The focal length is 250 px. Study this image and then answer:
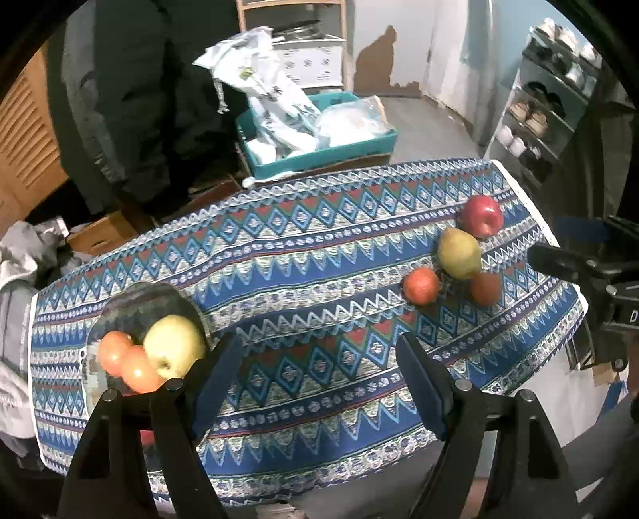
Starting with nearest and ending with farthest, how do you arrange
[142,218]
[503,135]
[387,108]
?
[142,218]
[503,135]
[387,108]

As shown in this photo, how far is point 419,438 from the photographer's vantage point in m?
0.197

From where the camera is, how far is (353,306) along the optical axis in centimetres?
29.7

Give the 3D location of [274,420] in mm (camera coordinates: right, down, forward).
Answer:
(-44, 154, 211)

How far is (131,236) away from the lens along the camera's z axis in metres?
0.677

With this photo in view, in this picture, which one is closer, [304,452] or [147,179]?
[304,452]

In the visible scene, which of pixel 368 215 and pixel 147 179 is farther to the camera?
pixel 147 179

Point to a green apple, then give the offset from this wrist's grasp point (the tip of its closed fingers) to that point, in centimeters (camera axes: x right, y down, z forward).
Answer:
[174,345], offset (-14.8, 4.5, 8.3)

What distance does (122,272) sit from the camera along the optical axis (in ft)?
1.027

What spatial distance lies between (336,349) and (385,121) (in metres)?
0.489

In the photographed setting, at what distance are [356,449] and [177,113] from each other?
71.4 centimetres

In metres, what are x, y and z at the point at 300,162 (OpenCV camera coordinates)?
(-0.035, -0.220, 0.472)

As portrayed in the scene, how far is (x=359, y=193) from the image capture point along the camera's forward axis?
1.220ft

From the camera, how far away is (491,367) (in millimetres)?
230

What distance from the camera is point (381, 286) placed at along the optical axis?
31.3 centimetres

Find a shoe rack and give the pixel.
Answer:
[551, 100]

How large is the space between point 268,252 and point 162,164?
395 mm

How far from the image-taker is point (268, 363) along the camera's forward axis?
242 mm

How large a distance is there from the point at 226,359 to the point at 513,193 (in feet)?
1.900

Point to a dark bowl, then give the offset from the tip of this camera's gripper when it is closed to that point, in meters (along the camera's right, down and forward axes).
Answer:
(148, 304), offset (-0.225, 0.012, 0.136)
